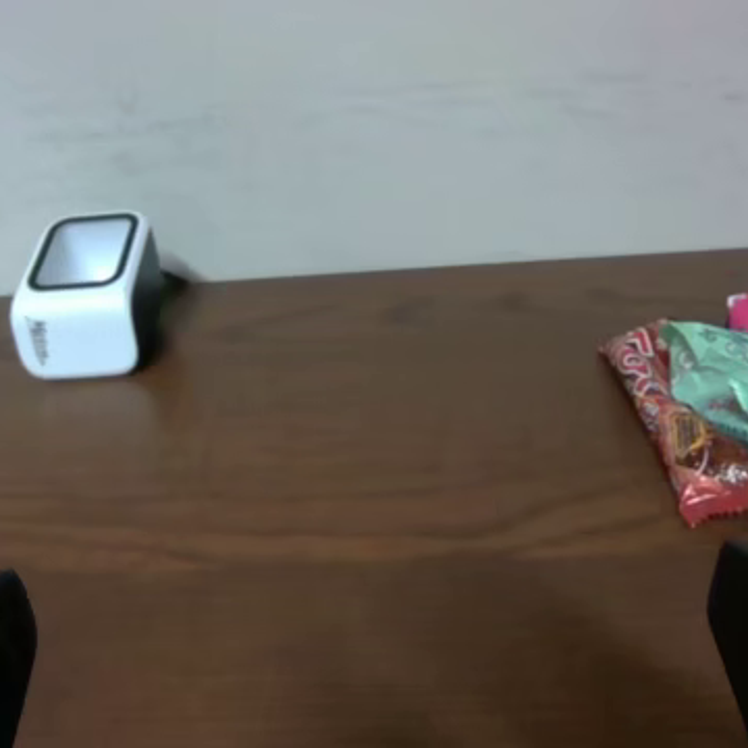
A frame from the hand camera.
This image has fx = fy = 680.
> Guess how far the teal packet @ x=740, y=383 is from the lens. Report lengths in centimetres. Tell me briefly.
Somewhere near 33.8 cm.
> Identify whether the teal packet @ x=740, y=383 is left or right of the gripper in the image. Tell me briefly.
I'd say right.
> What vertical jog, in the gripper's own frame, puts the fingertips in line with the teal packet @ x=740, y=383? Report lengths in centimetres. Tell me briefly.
The gripper should go 7.5 cm down.
